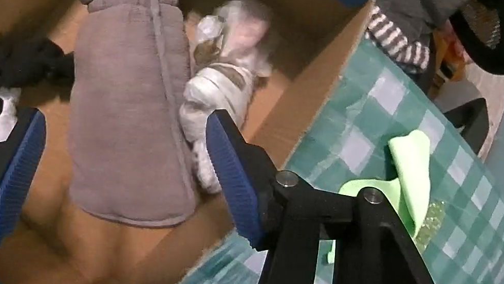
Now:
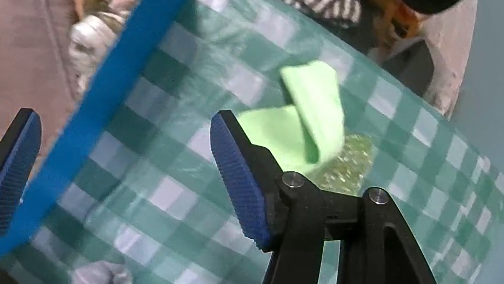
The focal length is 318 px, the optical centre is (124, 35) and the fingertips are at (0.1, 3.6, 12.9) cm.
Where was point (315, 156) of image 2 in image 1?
[410, 227]
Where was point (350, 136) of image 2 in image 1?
[431, 204]
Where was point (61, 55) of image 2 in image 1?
[177, 114]
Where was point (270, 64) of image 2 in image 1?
[379, 131]
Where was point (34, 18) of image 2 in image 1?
[146, 65]
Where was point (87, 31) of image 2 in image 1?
[207, 87]
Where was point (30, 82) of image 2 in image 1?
[132, 142]
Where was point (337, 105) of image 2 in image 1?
[427, 174]
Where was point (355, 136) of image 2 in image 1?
[434, 204]
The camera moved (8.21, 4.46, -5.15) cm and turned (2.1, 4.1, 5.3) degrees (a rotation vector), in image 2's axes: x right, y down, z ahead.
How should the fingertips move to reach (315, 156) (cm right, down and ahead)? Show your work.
Same point in image 1: (410, 227)
Lens distortion: too large to triangulate
Depth: about 20.9 cm
Right of the camera: about 15.5 cm
Down from the camera: about 9.7 cm
Offset = (right, down, depth) - fingertips = (15.5, 9.7, 20.9) - (0.1, 3.6, 12.9) = (15.4, 6.1, 8.0) cm
Is that point where the fingertips would close? no
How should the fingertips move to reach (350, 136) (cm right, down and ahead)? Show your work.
Same point in image 1: (431, 204)
Lens distortion: too large to triangulate
Depth: about 22.0 cm
Right of the camera: about 20.2 cm
Down from the camera: about 9.0 cm
Offset = (right, down, depth) - fingertips = (20.2, 9.0, 22.0) - (0.1, 3.6, 12.9) = (20.1, 5.4, 9.1) cm
Is that point where the fingertips would close? no
